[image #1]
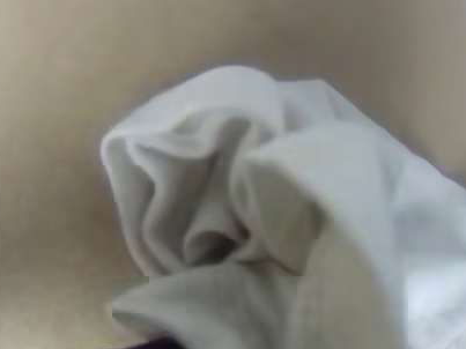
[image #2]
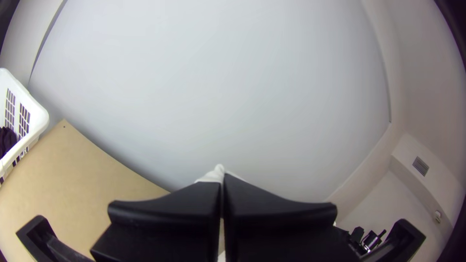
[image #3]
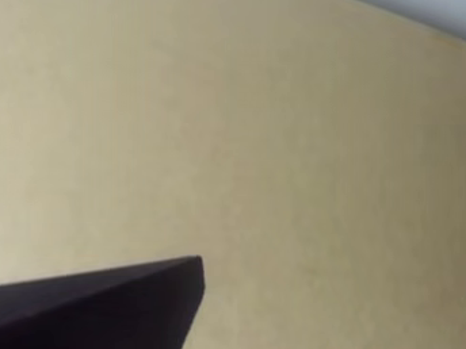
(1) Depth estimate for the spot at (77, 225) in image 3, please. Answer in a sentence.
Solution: Measured from the camera, the spot at (77, 225) in image 3 is 31.6 centimeters away.
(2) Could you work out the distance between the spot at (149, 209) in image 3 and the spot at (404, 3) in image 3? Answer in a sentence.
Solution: The estimated distance from the spot at (404, 3) in image 3 to the spot at (149, 209) in image 3 is 49.1 centimeters.
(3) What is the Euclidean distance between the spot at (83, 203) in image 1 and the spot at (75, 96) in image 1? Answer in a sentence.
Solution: In the real scene, the spot at (83, 203) in image 1 and the spot at (75, 96) in image 1 are separated by 2.4 centimeters, point to point.
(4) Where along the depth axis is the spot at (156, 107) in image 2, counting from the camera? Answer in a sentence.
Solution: Along the camera's viewing axis, the spot at (156, 107) in image 2 is 51.6 centimeters out.
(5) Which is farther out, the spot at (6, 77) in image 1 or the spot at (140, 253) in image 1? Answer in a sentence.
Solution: Between the spot at (6, 77) in image 1 and the spot at (140, 253) in image 1, the one lying at greater depth is the spot at (140, 253) in image 1.
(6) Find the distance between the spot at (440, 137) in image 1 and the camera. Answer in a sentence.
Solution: The image puts the spot at (440, 137) in image 1 at a depth of 22.6 centimeters.
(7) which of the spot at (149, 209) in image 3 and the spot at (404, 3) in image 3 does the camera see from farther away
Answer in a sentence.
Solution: In terms of distance to the camera, between the spot at (149, 209) in image 3 and the spot at (404, 3) in image 3 the larger belongs to the spot at (404, 3) in image 3.
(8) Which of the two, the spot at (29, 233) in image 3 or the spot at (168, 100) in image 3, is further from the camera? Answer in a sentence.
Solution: Of the spot at (29, 233) in image 3 and the spot at (168, 100) in image 3, the more distant from the viewpoint is the spot at (168, 100) in image 3.
